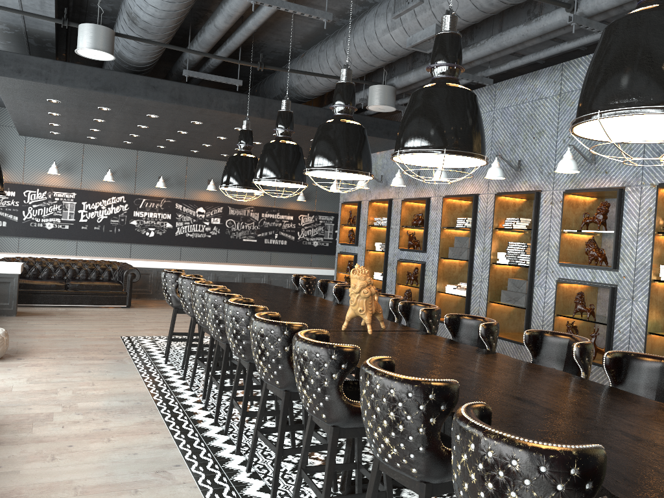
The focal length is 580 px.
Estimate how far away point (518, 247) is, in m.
7.188
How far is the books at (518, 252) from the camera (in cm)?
717.2
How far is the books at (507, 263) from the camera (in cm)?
728.6
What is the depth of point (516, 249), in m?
7.156
